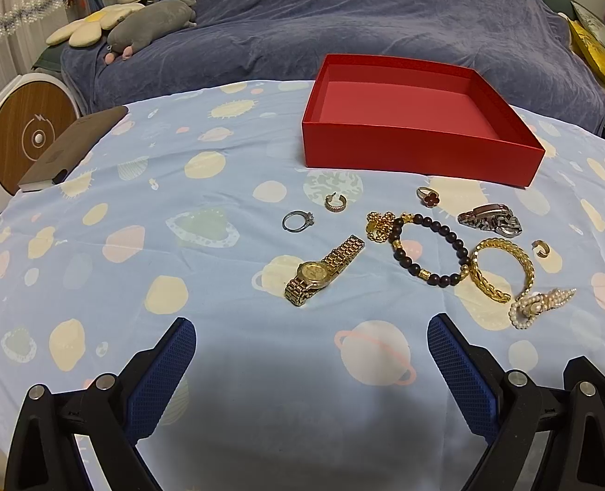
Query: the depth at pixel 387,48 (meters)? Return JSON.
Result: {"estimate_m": 0.671}
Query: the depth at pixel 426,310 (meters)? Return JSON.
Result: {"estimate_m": 0.172}
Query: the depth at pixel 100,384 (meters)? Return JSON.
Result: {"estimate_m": 0.063}
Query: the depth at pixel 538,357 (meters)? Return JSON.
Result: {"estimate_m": 0.137}
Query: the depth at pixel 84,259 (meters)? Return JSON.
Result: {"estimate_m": 0.216}
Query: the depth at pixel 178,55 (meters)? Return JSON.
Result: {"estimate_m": 0.746}
